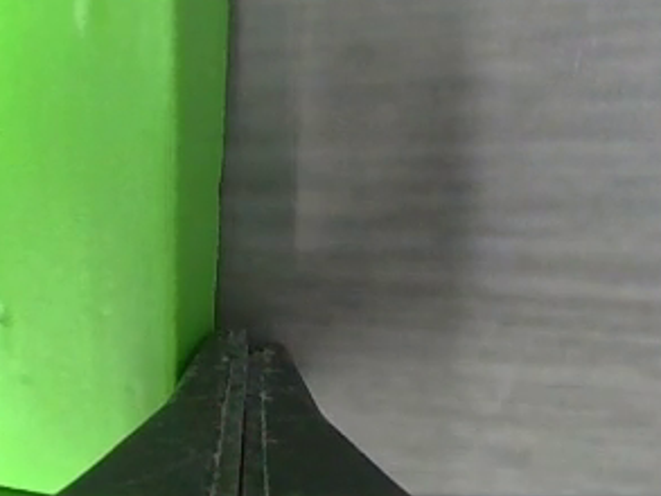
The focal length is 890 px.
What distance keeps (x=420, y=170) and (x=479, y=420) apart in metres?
0.043

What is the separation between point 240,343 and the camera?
14.1 centimetres

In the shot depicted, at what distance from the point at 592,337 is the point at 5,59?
3.69 inches

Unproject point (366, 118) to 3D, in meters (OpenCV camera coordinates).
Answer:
(0.005, -0.019, 0.132)

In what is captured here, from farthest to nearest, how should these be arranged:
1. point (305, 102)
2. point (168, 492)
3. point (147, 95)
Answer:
1. point (305, 102)
2. point (147, 95)
3. point (168, 492)

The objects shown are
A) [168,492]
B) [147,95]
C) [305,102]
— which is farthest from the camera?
[305,102]

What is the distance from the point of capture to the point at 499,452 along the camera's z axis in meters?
0.148

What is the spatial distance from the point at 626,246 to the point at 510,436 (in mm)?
37

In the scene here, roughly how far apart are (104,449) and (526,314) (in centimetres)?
6.8

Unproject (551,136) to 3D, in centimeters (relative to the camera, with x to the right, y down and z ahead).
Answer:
(3.1, -1.6, 12.8)

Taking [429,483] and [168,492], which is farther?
[429,483]

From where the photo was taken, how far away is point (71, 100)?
4.49 inches

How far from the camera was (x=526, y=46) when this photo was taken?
12.4 cm

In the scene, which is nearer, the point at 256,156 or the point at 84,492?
the point at 84,492

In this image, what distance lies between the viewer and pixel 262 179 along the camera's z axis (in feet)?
0.456

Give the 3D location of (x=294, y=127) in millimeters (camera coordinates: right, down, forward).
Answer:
(-6, -18, 135)

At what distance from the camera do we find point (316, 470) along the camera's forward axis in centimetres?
9.0

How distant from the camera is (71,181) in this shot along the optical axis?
11.8 cm

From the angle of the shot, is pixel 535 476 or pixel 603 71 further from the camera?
pixel 535 476

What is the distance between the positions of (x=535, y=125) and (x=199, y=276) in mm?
54

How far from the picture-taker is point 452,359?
0.143 meters

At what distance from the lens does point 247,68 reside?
0.437 feet
